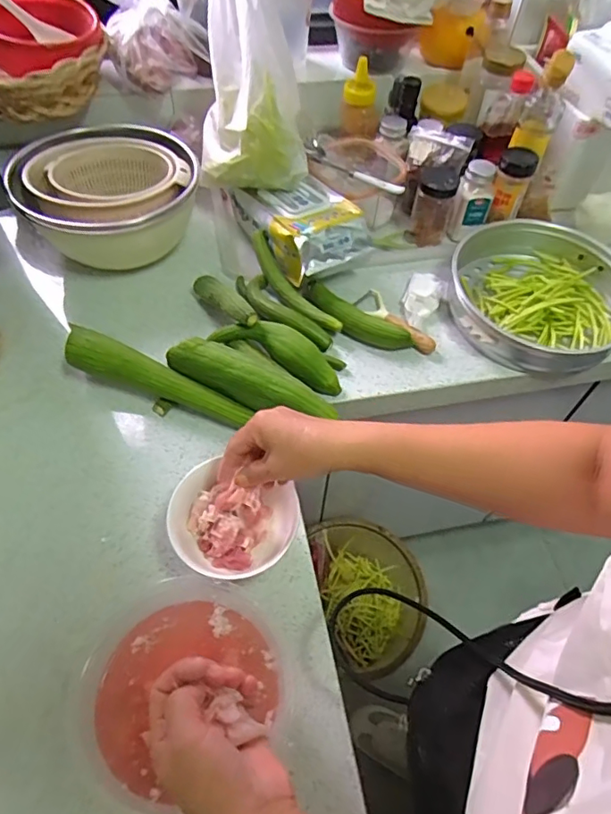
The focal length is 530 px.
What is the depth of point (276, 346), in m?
0.665
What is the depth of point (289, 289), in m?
0.731
